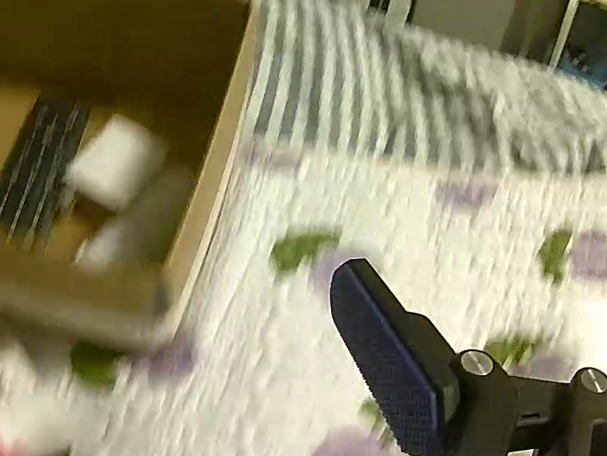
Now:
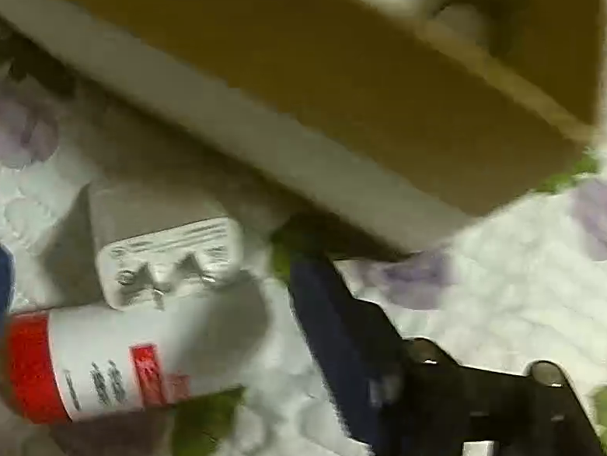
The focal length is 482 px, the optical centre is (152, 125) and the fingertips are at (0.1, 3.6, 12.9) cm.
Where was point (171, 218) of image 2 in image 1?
out of view
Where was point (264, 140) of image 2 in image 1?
[32, 304]
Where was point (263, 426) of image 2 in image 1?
out of view
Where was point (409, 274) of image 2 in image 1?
[168, 358]
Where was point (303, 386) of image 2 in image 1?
[103, 446]
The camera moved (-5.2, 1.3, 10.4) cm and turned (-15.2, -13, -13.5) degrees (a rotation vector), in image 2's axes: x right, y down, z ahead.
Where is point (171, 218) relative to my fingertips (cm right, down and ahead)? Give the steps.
In image 1: out of view, so can't triangulate
Estimated depth ≈ 12.8 cm
Right of the camera = (x - centre x) * depth / focal length = (171 - 152) * 12.8 / 482 = 0.5 cm
Down from the camera = (y - centre y) * depth / focal length = (218 - 125) * 12.8 / 482 = 2.5 cm
From the fingertips = (right, down, depth) - fingertips = (0.5, 2.5, 12.8) - (0.1, 3.6, 12.9) = (0.4, -1.1, -0.1) cm
If I closed now, would that point be between the fingertips? maybe
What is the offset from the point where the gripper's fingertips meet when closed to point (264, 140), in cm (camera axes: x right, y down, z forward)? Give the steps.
In image 1: (32, 304)
Lens distortion: too large to triangulate
Estimated depth ≈ 13.2 cm
Right of the camera = (x - centre x) * depth / focal length = (264 - 152) * 13.2 / 482 = 3.1 cm
Down from the camera = (y - centre y) * depth / focal length = (140 - 125) * 13.2 / 482 = 0.4 cm
From the fingertips = (right, down, depth) - fingertips = (3.1, 0.4, 13.2) - (0.1, 3.6, 12.9) = (3.0, -3.2, 0.3) cm
If I closed now, would that point be between the fingertips? no
